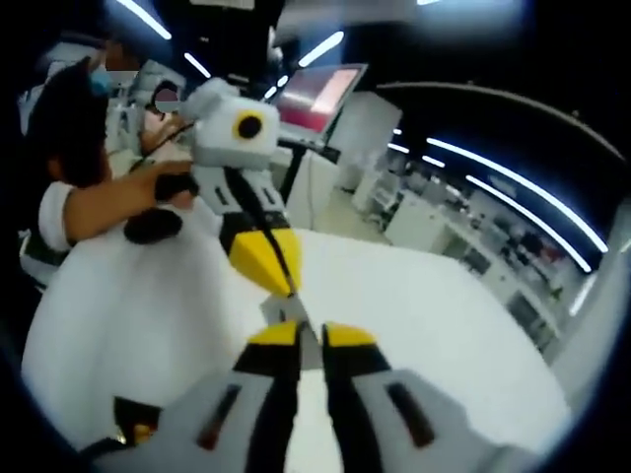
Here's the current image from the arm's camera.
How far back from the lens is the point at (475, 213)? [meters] 3.635 meters
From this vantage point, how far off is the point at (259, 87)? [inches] 163.2 inches
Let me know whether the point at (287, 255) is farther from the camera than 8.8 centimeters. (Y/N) Y
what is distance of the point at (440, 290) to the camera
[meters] 0.445 meters
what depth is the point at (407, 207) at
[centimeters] 254.2 centimeters
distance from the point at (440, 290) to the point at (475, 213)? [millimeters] 4694 millimeters
